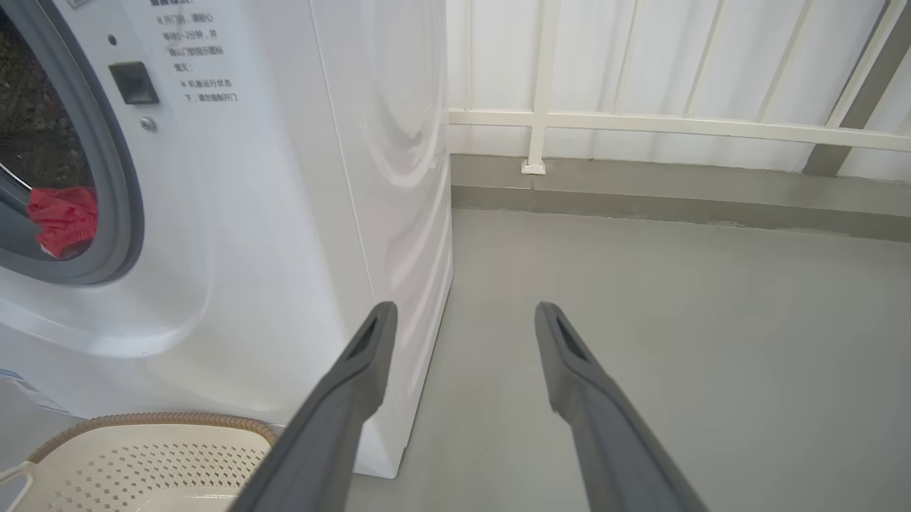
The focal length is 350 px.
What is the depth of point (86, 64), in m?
0.190
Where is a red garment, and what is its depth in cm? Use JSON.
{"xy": [61, 207], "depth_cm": 33.0}
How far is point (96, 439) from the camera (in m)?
0.399
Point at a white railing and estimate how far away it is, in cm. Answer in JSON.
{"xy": [536, 118], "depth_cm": 104.3}
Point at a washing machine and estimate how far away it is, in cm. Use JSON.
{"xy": [242, 114], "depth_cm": 17.4}
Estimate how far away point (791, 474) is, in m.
0.474
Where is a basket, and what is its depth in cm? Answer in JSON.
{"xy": [156, 461], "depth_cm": 43.9}
